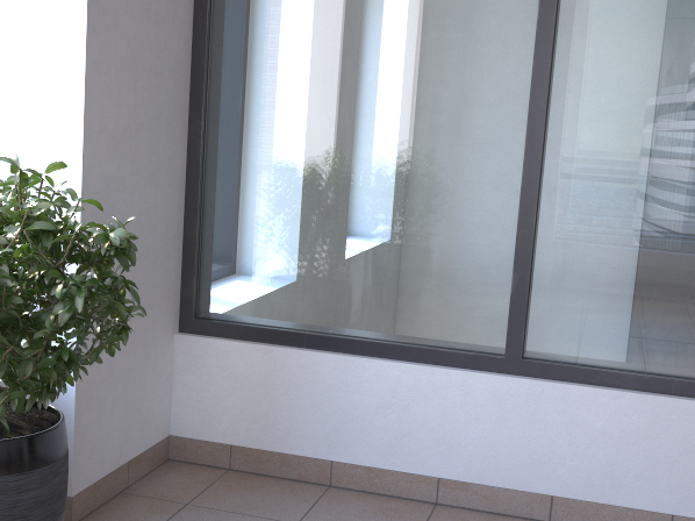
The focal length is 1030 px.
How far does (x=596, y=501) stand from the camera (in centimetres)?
357

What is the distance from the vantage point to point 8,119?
315cm

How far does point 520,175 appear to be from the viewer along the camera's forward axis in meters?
3.58

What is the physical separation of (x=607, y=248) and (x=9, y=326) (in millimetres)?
2022

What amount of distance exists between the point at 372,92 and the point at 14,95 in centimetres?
124

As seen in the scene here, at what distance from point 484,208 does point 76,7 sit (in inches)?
59.6

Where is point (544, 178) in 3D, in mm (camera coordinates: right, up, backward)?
(672, 279, -3559)

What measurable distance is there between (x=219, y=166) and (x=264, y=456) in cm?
110

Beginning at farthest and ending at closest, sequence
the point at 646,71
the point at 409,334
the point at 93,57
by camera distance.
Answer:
1. the point at 409,334
2. the point at 646,71
3. the point at 93,57

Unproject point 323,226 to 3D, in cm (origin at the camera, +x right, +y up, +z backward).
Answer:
(-9, 12, -378)

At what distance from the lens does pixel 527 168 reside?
11.6 ft

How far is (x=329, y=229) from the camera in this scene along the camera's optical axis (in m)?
3.77

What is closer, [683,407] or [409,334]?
[683,407]

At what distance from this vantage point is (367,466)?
3.76 m

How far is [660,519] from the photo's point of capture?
352 cm

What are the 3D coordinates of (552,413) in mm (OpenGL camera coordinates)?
(707, -528, -3573)

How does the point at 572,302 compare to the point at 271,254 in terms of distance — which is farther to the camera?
the point at 271,254

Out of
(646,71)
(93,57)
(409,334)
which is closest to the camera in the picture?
(93,57)

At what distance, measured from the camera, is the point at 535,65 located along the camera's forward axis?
3506 mm

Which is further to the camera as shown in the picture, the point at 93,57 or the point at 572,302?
the point at 572,302

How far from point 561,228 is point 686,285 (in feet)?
1.47

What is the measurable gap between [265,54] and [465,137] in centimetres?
79

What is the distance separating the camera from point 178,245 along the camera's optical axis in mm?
3861
